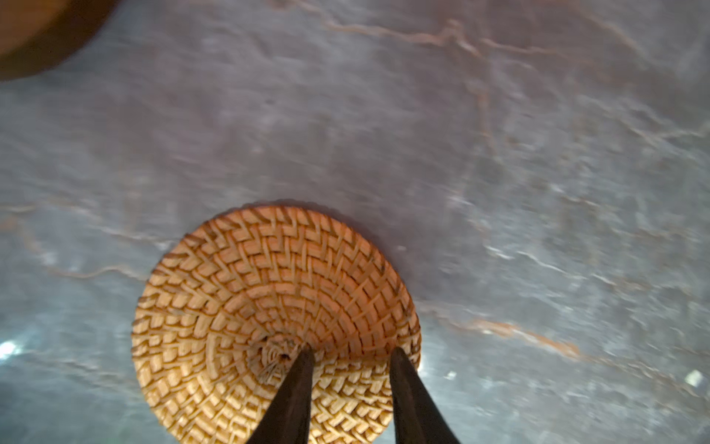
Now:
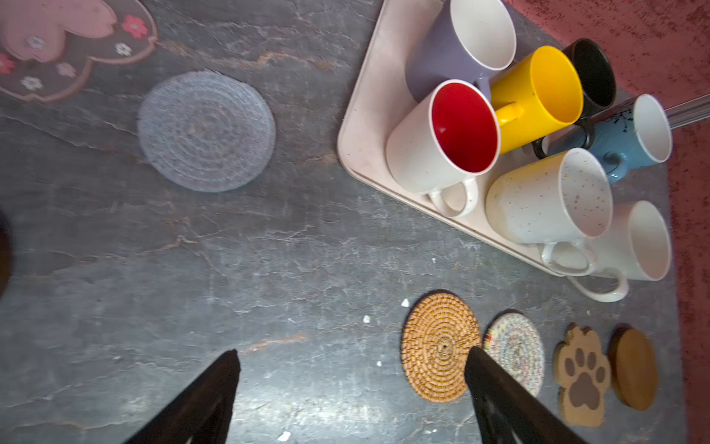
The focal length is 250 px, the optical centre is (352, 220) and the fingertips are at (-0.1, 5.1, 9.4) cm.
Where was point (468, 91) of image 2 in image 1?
out of view
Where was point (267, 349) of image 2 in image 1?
[506, 342]
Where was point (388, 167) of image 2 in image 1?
out of view
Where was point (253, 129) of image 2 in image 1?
out of view
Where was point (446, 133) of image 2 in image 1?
out of view
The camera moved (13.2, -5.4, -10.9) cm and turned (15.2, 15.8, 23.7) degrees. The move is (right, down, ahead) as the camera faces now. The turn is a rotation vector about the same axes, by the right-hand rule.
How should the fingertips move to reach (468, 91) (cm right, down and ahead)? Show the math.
In image 1: out of view, so can't triangulate
Depth ≈ 23.7 cm
Right of the camera ≈ 11.0 cm
Down from the camera ≈ -11.4 cm
From the fingertips = (right, down, depth) - fingertips = (11.0, -11.4, 23.7) - (-0.1, 5.1, 9.4) = (11.1, -16.5, 14.3) cm
Is that point where the fingertips would close? no
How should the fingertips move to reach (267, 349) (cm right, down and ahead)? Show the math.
In image 1: (506, 342)
Lens distortion: small
Corrected for the turn = (506, 342) rotated by (-15.2, -15.8, -23.7) degrees = (484, 346)
Parallax in x = 484 - 267 = 217 px
Pixels from centre = 484 - 352 = 132 px
Depth = (focal length * move right - pixels from centre * move ahead) / parallax = (250 * 13.2 - 132 * (-10.9)) / 217 = (3300 - (-1438.8)) / 217 = 4738.8 / 217 = 21.8 cm
Right of the camera ≈ -7.4 cm
Down from the camera ≈ 10.5 cm
From the fingertips = (right, down, depth) - fingertips = (-7.4, 10.5, 21.8) - (-0.1, 5.1, 9.4) = (-7.3, 5.4, 12.4) cm
Is that point where the fingertips would close? no
